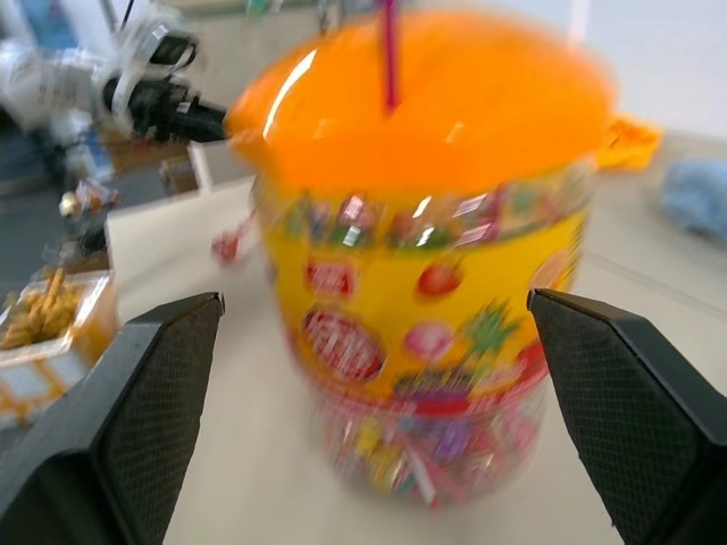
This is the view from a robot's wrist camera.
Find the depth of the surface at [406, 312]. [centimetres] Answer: It's about 13.8 centimetres away.
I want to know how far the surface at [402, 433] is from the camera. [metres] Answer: It's roughly 0.177 metres from the lens.
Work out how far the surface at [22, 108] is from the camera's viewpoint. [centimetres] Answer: I'd say 36.1 centimetres.
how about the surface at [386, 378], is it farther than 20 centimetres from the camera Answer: No
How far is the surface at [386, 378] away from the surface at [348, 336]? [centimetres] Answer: It's about 2.0 centimetres.
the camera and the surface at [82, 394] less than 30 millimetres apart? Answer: No
